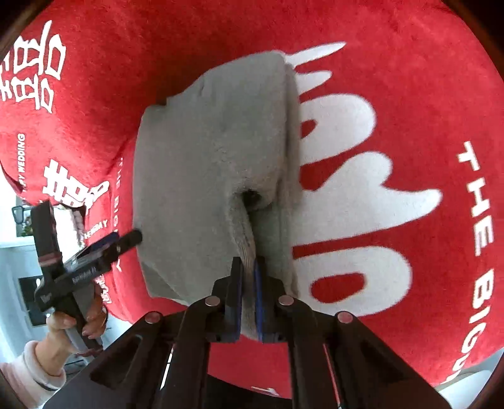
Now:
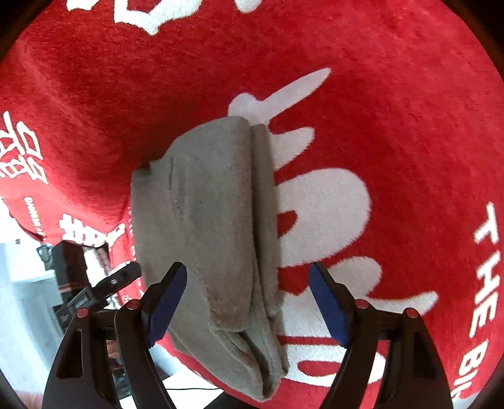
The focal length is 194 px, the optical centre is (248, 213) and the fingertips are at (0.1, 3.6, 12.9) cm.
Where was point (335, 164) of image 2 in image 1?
[349, 93]
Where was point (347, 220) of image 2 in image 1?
[359, 126]
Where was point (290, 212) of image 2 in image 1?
[311, 121]
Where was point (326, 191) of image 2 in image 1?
[341, 108]
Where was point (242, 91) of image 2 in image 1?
[273, 45]
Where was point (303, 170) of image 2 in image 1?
[322, 95]
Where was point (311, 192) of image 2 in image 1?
[328, 108]
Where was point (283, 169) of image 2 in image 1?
[305, 93]
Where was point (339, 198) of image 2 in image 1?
[352, 113]
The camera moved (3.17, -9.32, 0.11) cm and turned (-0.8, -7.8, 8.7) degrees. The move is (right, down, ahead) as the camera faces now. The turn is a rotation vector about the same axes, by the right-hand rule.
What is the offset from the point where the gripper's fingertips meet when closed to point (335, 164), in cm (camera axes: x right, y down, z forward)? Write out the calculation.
Same point in image 1: (349, 93)
Lens distortion: too large to triangulate
Estimated depth ≈ 12.0 cm
Right of the camera ≈ 5.9 cm
Down from the camera ≈ -3.3 cm
Offset = (right, down, depth) − fingertips = (5.9, -3.3, 12.0) − (0.1, 3.6, 12.9) = (5.8, -6.9, -0.9) cm
If I closed now, would that point be between the fingertips? no
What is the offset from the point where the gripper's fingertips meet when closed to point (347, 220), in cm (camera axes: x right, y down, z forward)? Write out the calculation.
Same point in image 1: (359, 126)
Lens distortion: too large to triangulate
Estimated depth ≈ 11.6 cm
Right of the camera ≈ 6.5 cm
Down from the camera ≈ 0.5 cm
Offset = (right, down, depth) − fingertips = (6.5, 0.5, 11.6) − (0.1, 3.6, 12.9) = (6.4, -3.1, -1.3) cm
If I closed now, would that point be between the fingertips? no
